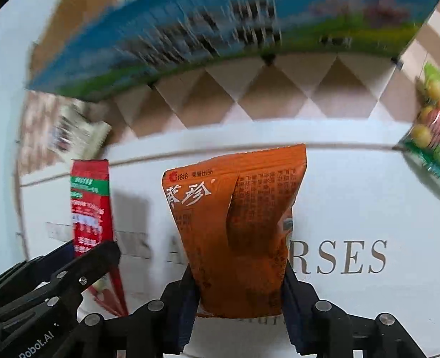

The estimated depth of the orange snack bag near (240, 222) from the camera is 8.3 cm.
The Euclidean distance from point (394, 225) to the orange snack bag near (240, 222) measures 13.4 cm.
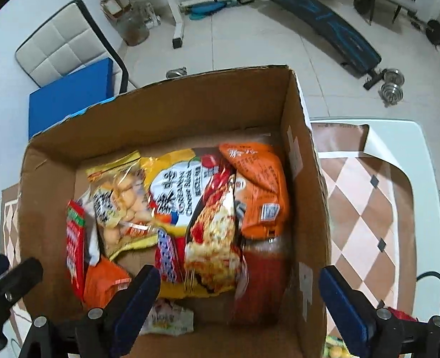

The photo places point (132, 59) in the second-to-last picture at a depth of 16.0 cm.
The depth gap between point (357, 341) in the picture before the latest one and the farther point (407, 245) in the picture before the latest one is 7.1 cm.
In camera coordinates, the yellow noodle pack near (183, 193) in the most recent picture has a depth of 23.2 cm.
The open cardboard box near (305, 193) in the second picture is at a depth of 17.4 cm.
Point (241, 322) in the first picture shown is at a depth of 17.0 cm.
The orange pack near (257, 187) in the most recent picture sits 20.6 cm from the camera.
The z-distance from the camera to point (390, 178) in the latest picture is 23.5 cm.
